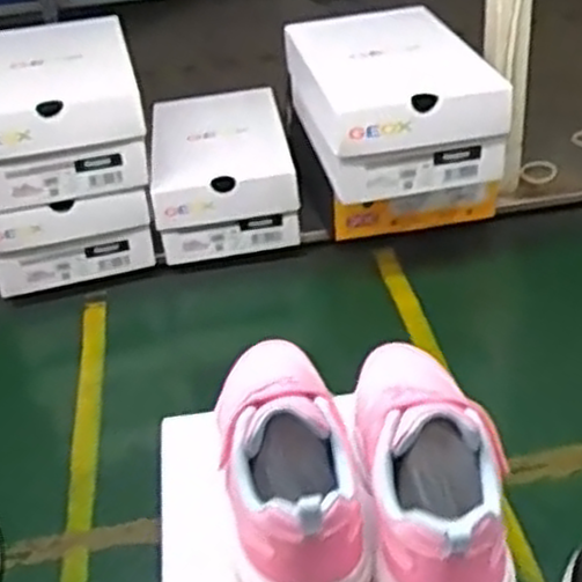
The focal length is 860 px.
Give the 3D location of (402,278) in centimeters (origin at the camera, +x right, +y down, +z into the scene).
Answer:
(12.8, -1.6, 100.1)

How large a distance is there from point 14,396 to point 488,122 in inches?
24.35

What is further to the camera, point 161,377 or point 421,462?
point 161,377

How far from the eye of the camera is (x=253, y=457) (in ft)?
1.747

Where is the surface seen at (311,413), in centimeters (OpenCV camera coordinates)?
(1.2, 7.3, 52.7)

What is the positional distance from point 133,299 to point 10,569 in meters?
0.384

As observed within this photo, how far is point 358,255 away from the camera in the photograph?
1056mm

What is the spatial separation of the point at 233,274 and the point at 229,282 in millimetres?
11

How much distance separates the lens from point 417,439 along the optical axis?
524mm

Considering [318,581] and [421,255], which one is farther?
[421,255]

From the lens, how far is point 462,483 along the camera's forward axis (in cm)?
52.0

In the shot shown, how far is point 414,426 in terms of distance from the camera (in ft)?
1.676

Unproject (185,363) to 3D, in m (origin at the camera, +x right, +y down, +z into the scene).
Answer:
(-0.131, 0.090, 1.084)

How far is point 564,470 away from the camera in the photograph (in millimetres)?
737

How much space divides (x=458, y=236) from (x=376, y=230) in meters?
0.118

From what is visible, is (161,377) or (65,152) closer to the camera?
(65,152)

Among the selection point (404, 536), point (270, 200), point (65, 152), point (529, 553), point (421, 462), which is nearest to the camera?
point (404, 536)

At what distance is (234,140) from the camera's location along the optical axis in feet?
3.466

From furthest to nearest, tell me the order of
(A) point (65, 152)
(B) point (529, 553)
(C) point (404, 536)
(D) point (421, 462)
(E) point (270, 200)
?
(E) point (270, 200) → (A) point (65, 152) → (B) point (529, 553) → (D) point (421, 462) → (C) point (404, 536)

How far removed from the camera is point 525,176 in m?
1.091

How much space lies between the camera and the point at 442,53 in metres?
0.911

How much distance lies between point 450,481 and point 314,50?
24.14 inches

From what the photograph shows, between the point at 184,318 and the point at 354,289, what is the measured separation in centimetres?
21.2
